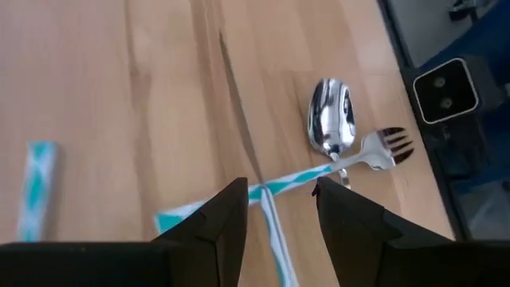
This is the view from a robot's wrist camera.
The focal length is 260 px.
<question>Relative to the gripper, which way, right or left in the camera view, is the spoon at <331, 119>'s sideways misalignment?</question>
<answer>right</answer>
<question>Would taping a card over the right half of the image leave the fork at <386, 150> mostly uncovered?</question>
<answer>no</answer>
